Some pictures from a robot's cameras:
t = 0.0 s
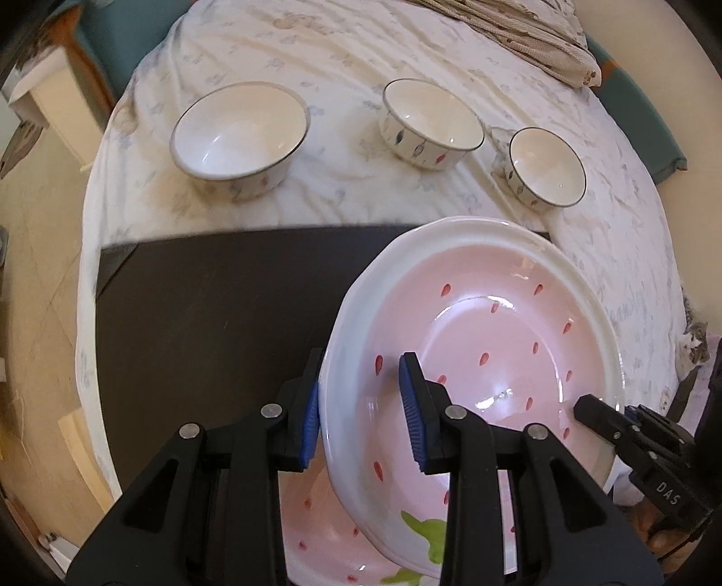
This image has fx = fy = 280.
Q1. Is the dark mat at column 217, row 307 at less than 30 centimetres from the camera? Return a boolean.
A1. True

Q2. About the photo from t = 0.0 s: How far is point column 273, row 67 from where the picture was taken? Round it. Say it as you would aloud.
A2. Twenty-five centimetres.

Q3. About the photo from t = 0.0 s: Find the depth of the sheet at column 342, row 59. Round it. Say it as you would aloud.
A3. Twenty-eight centimetres.

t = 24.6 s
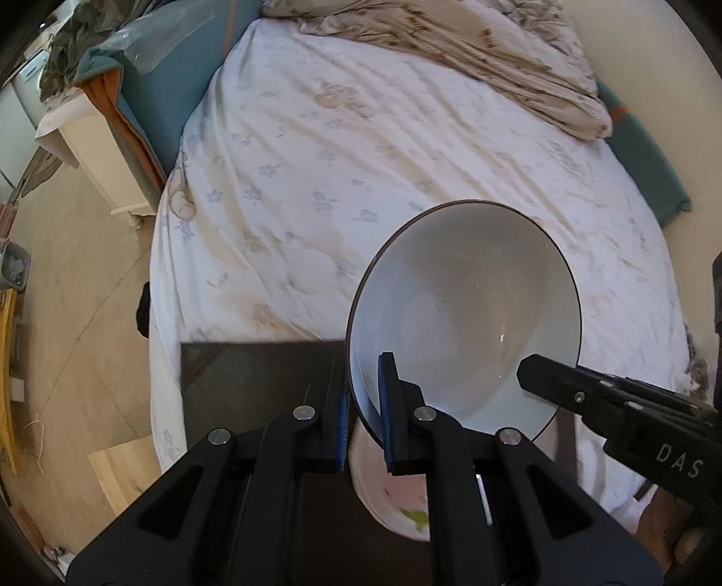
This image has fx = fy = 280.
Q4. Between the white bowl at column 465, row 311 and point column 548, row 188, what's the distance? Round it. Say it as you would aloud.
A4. Forty-six centimetres.

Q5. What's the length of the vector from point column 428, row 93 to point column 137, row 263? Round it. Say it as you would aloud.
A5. Ninety-six centimetres.

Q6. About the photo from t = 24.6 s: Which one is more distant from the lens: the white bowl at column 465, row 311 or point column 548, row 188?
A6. Point column 548, row 188.

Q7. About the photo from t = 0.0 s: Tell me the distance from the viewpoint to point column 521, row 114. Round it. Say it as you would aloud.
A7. Thirty-three centimetres.

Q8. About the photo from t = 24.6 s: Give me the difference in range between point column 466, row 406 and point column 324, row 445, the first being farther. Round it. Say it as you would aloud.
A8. Seven centimetres.

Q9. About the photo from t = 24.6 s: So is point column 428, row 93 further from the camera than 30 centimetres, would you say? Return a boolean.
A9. True

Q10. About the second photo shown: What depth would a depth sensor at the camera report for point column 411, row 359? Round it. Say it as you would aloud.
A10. Fourteen centimetres.

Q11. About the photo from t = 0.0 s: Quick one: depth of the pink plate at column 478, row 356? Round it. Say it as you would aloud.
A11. Fourteen centimetres.

